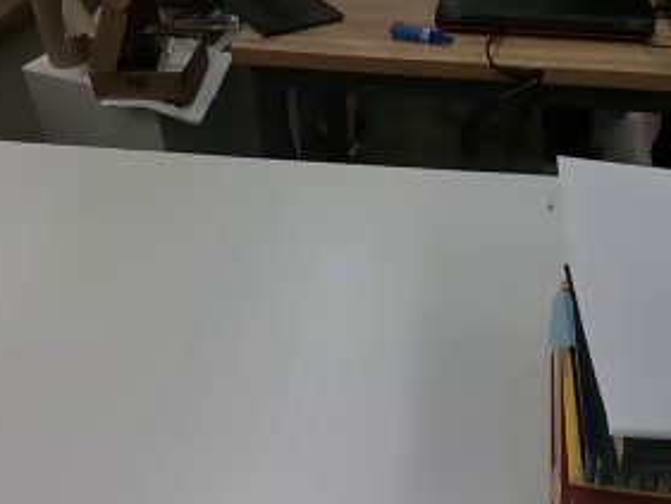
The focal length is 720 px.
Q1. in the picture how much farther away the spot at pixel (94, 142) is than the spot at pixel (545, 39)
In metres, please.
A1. 0.49m.

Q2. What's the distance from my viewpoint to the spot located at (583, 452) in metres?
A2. 0.40m.

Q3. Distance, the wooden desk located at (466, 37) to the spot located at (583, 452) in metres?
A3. 0.99m.

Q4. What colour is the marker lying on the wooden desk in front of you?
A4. Blue

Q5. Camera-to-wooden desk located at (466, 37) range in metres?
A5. 1.26m.

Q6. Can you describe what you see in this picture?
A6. A mostly bare white tabletop with a pile of books or folders and a white sheet at its right edge, and behind it a wooden desk with a marker, a dark laptop-like device and an open cardboard box off to the left.

